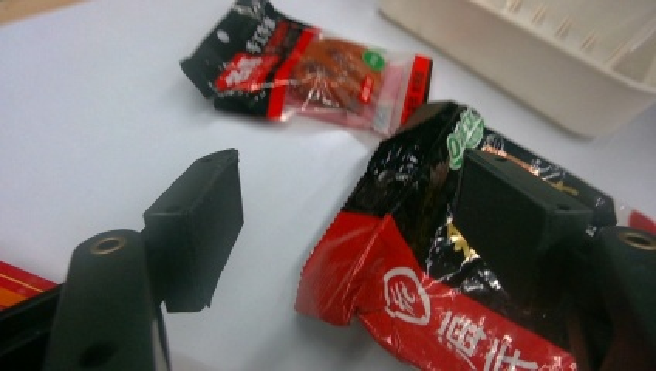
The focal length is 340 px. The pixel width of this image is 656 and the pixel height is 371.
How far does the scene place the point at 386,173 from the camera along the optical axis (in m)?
0.170

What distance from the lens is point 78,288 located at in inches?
2.28

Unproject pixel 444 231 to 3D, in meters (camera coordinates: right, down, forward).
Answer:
(0.057, 0.022, 0.161)

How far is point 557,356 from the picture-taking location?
127mm

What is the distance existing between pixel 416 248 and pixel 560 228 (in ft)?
0.311

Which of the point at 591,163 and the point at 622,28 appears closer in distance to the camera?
the point at 591,163

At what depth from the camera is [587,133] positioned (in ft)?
0.756

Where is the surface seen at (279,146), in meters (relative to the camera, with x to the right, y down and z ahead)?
(-0.028, -0.023, 0.202)

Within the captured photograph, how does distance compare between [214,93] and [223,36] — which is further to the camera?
[223,36]

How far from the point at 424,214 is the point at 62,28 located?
10.97 inches

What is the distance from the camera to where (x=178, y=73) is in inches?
8.94

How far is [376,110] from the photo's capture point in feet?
0.702

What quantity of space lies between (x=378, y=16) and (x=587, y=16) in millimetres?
182

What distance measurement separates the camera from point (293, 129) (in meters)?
0.211

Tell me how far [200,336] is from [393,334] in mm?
79

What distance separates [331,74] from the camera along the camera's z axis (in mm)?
212

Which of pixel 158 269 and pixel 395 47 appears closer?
pixel 158 269

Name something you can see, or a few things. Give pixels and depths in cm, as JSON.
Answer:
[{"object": "large packet", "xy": [403, 271], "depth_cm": 14.4}]
